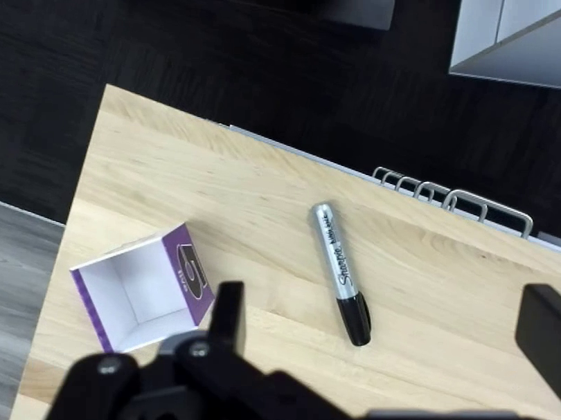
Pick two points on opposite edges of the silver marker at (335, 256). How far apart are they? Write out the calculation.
Real span ≈ 13.9 cm
Edge pixels: (317, 204), (366, 345)
Span in the image = sqrt((366 - 317)^2 + (345 - 204)^2) = 149 px
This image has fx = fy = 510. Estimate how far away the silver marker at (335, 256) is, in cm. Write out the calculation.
Distance = focal length * real span / span in the image = 510 * 13.9 / 149 = 47.6 cm
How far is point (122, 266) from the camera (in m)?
0.481
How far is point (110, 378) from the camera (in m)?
0.103
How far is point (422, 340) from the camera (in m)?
0.494
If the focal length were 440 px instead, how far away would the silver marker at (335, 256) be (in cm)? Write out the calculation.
Distance = focal length * real span / span in the image = 440 * 13.9 / 149 = 41.0 cm
